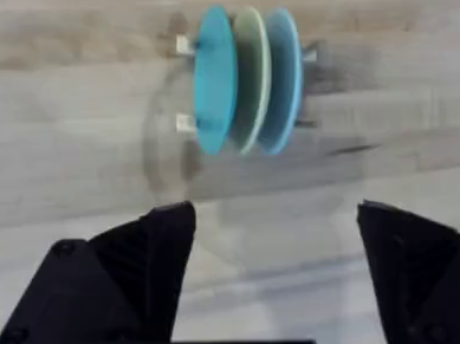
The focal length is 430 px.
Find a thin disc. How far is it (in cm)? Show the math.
Pixel: (251, 39)
Edges: (250, 149), (253, 9)
Apparent size = √((253 - 250)² + (149 - 9)²) = 140 px
True size ≈ 10.1 cm
Depth = focal length · true size / apparent size = 430 · 10.1 / 140 = 31.0 cm
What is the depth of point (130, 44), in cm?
38.2
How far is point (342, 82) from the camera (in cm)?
42.6
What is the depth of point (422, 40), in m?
0.436
